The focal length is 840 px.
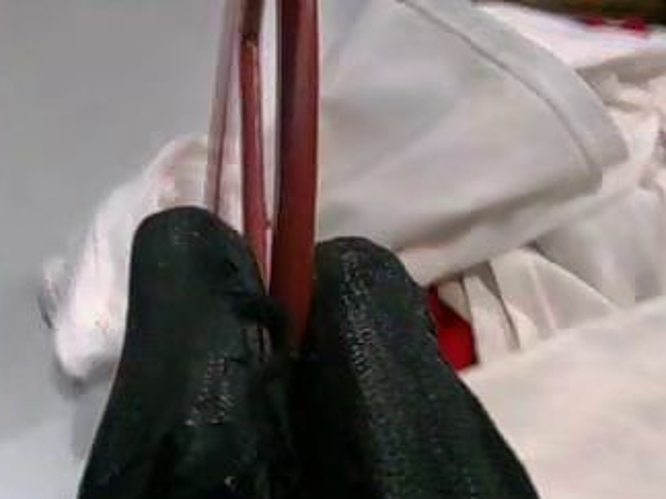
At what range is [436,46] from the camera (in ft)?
0.996

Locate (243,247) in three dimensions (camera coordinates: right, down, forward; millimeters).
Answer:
(-9, 0, 84)

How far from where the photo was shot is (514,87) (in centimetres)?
29.1

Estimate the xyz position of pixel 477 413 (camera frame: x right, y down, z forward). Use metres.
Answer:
(0.011, 0.013, 0.071)

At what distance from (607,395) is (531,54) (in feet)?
0.393

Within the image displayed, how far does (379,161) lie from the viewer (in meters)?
0.300

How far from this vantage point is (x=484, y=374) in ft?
0.814

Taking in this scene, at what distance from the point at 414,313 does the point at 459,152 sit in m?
0.216

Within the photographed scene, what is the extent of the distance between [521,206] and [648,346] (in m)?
0.058

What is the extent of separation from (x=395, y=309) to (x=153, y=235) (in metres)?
0.027

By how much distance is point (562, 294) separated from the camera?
0.290m

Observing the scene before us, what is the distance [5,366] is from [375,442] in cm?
26.3

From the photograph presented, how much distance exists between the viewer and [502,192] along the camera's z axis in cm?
28.2

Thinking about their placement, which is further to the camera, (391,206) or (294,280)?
(391,206)

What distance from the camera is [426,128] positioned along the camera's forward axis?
296 millimetres

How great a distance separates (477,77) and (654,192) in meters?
0.068

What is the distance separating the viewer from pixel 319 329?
79 mm

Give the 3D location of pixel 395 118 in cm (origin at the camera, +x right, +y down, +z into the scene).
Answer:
(2.2, -4.7, 30.1)

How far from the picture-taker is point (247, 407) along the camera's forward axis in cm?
6.4
